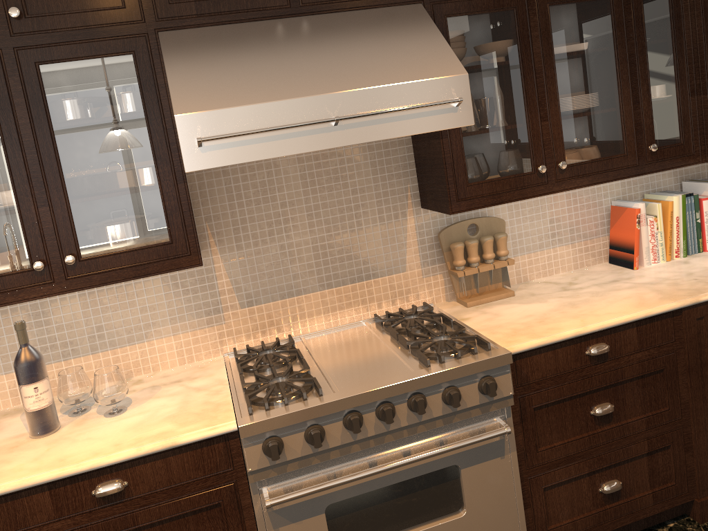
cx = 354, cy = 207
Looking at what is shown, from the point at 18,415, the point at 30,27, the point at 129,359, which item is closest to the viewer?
the point at 30,27

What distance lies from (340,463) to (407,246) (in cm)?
97

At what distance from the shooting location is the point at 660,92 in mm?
2541

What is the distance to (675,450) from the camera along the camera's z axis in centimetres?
234

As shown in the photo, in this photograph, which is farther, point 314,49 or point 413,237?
point 413,237

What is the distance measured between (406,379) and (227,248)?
35.5 inches

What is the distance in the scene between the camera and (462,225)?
8.54 feet

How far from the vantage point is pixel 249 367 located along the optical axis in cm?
223

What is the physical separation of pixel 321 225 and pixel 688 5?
1.78 metres

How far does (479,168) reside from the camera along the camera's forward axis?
92.5 inches

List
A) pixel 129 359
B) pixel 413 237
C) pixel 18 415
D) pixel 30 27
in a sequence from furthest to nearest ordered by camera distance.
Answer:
pixel 413 237, pixel 129 359, pixel 18 415, pixel 30 27

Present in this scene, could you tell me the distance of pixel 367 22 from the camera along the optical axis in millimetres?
2115

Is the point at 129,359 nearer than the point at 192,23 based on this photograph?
No

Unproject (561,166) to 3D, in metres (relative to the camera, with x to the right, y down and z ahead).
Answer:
(0.82, -0.16, 2.41)

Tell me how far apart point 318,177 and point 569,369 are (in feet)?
3.90

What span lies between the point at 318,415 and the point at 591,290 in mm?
1310

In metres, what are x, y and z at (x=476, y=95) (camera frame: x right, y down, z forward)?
(0.46, -0.43, 2.32)

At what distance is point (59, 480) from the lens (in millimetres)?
1747

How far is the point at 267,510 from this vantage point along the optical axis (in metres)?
1.90

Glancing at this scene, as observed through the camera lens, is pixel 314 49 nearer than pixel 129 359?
Yes

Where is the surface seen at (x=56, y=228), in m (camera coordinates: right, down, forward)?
(-0.96, 0.07, 1.96)

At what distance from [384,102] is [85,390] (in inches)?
54.8

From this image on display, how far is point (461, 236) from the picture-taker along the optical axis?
2607 mm
